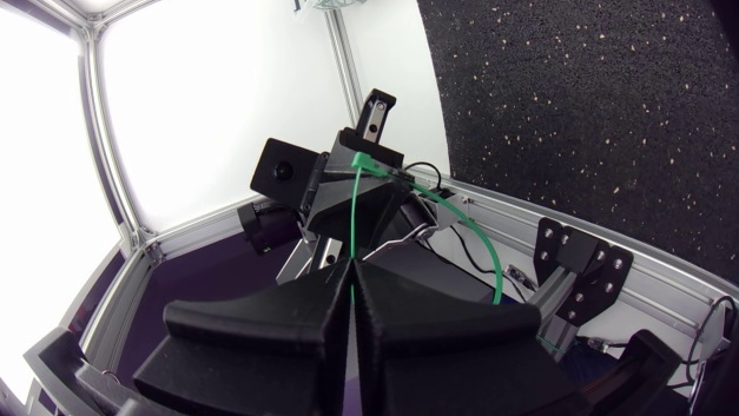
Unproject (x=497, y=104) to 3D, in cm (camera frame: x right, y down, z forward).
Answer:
(19.7, -15.4, 35.1)

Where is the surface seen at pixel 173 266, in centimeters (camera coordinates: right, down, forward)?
(-219.2, 70.4, 239.3)

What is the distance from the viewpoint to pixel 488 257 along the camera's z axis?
1.691 feet

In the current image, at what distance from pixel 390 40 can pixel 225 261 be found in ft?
8.871

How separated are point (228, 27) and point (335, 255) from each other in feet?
2.422

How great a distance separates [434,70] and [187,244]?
753 millimetres

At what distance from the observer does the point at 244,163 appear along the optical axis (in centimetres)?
68.8

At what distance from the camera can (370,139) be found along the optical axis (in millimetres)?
192

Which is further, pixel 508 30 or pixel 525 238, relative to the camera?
pixel 525 238

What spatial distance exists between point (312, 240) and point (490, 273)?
0.417m

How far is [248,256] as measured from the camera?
254.2cm

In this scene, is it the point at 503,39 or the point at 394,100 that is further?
the point at 503,39

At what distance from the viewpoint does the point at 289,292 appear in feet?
0.209

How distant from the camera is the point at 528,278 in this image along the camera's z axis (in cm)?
42.4

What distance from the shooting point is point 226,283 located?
2204 millimetres

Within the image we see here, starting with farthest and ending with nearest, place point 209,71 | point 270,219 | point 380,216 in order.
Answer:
point 209,71, point 270,219, point 380,216

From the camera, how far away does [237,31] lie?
55.9 cm
